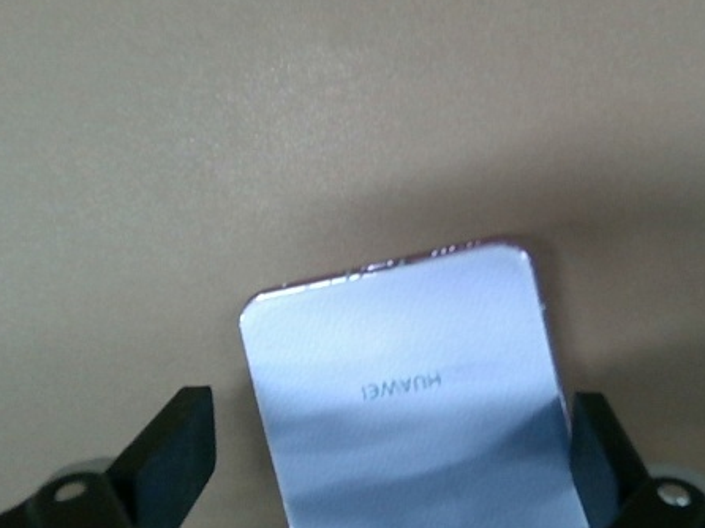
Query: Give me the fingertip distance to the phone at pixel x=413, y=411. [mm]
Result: 13 mm
